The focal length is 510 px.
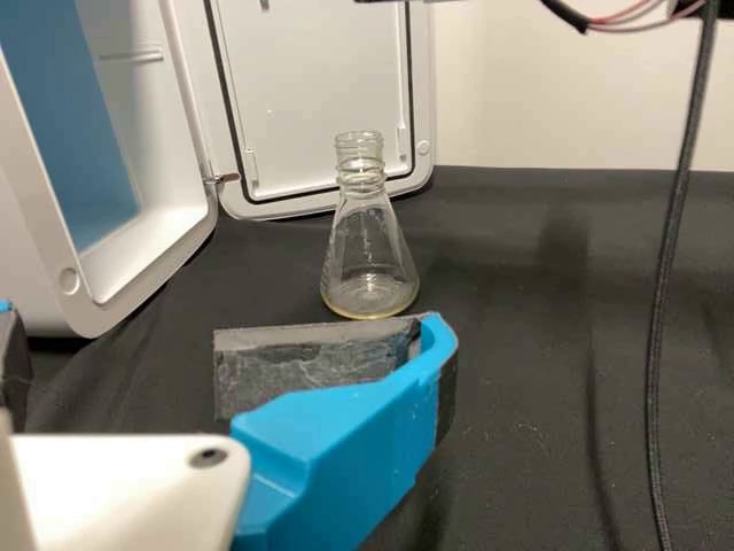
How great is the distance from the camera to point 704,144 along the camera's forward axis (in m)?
0.620

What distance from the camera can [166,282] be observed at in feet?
1.603

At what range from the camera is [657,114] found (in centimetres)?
62.8

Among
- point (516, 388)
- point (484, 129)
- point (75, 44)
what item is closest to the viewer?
point (516, 388)

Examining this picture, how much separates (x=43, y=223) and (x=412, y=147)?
421 millimetres

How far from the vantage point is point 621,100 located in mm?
637

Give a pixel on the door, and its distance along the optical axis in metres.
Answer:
(322,92), 0.587 metres

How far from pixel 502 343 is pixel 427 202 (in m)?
0.305

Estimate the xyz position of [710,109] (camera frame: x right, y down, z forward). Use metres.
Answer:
(0.401, -0.195, 0.604)

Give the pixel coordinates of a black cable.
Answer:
[662, 288]

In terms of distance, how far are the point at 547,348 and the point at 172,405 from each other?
249mm

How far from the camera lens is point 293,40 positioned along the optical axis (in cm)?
55.7

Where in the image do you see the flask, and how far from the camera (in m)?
(369, 237), 0.382 m

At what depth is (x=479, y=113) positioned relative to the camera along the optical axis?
2.307 feet

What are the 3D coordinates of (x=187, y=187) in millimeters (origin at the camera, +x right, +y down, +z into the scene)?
(-197, -100, 576)

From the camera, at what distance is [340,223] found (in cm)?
38.8

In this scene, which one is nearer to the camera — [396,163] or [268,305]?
[268,305]

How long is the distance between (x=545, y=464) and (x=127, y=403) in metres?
0.255

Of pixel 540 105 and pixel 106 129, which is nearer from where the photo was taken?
pixel 106 129

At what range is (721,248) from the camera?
1.488 feet
